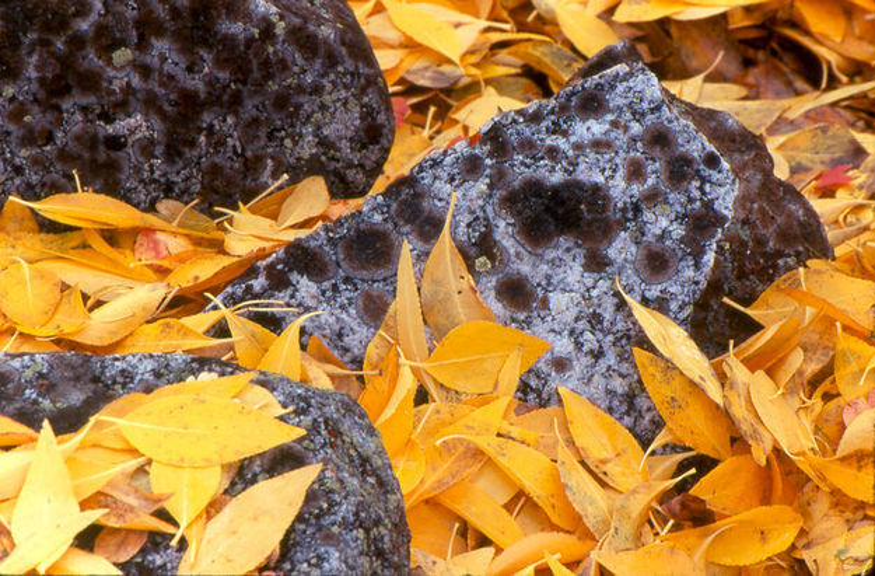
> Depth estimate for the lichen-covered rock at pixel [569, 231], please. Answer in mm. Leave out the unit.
539
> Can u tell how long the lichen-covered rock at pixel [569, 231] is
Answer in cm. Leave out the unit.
22.6
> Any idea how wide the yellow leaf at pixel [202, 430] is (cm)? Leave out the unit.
2.2
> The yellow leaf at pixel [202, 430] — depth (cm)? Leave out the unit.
44.4
